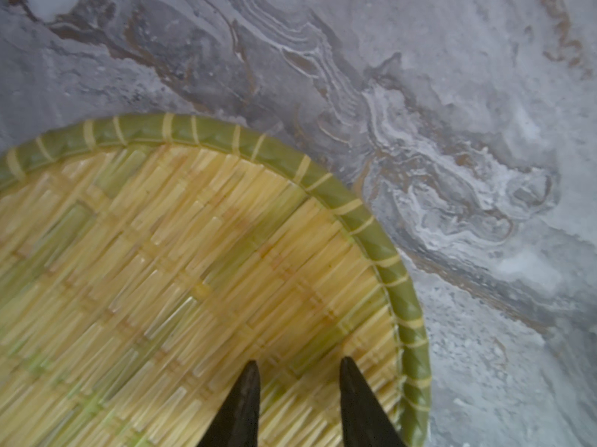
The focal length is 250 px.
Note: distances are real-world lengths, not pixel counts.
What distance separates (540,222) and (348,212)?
0.099 m

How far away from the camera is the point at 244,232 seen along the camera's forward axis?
9.6 cm

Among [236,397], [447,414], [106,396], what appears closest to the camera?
[236,397]

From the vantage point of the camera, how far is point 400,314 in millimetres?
101

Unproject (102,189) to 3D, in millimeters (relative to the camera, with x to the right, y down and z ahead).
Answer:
(-70, -11, 91)

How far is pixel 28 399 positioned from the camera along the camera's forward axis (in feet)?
0.294

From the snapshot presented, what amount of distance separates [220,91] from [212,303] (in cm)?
7.8

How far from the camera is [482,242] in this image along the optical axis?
0.116 m

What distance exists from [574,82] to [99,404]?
0.242 meters

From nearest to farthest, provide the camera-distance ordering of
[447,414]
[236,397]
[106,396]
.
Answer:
[236,397] → [106,396] → [447,414]

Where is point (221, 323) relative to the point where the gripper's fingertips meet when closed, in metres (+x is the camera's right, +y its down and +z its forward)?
(-0.029, -0.017, 0.004)

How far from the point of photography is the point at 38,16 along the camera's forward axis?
0.093m

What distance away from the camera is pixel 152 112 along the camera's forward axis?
3.87 inches

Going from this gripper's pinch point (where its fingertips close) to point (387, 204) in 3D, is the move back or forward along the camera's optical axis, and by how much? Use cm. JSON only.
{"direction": "forward", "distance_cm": 1.8}

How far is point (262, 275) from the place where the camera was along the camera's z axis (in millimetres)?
97

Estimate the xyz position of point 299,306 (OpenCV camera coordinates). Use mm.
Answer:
(0, 31, 98)

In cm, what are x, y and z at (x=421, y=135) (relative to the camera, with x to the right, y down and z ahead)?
(5.4, -3.6, 11.1)

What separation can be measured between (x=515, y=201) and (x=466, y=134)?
0.126ft

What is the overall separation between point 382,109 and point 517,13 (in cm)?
7.6

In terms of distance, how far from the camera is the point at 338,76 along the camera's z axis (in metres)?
0.107

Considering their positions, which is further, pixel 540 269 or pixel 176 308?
pixel 540 269

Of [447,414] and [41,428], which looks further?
[447,414]

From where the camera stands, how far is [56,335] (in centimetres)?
9.1

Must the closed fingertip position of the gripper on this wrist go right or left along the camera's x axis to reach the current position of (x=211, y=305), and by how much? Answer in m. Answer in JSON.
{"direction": "left", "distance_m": 0.033}

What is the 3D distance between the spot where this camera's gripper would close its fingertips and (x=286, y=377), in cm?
0.9

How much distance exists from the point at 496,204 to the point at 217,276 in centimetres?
12.7

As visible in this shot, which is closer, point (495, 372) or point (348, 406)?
point (348, 406)
